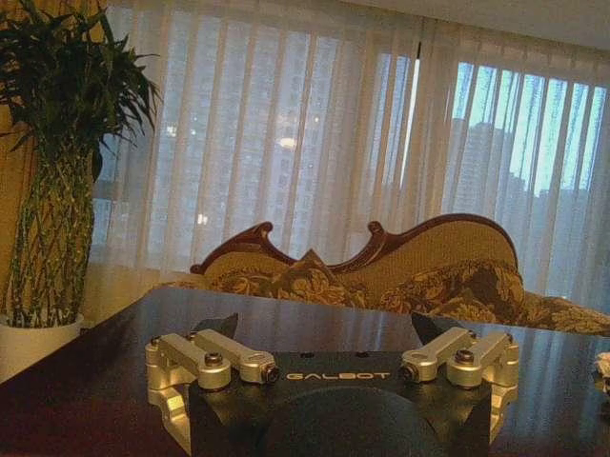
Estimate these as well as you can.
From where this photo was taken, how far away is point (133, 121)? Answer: around 2.33m
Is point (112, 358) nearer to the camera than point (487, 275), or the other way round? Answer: point (112, 358)
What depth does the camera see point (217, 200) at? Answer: around 2.41m
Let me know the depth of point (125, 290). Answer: around 2.39m
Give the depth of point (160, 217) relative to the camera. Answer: around 2.38m
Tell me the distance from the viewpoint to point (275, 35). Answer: around 2.38m
